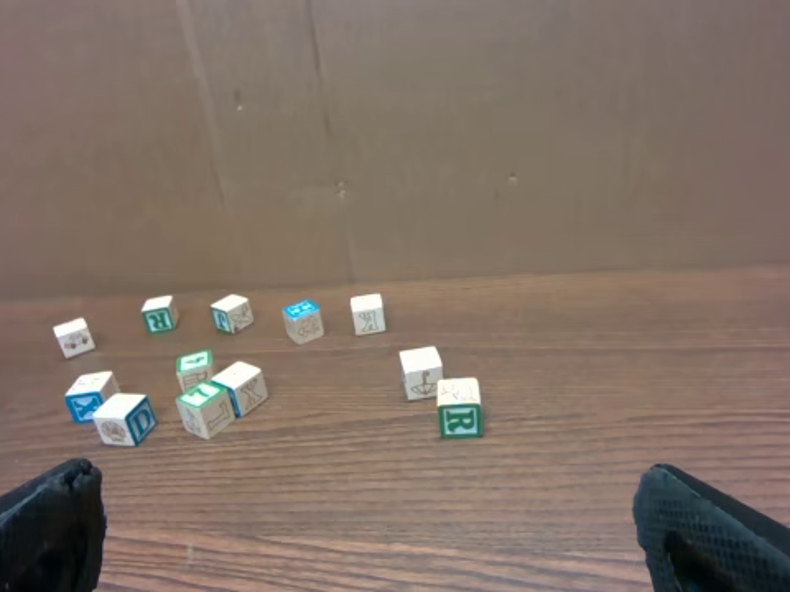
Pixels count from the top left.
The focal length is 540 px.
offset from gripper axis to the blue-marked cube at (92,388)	left 25 cm / down 19 cm
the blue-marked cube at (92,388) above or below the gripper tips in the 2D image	above
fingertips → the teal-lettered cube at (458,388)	30 cm
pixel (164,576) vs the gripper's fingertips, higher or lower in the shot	lower
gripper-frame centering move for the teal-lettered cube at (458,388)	right 5 cm / down 15 cm
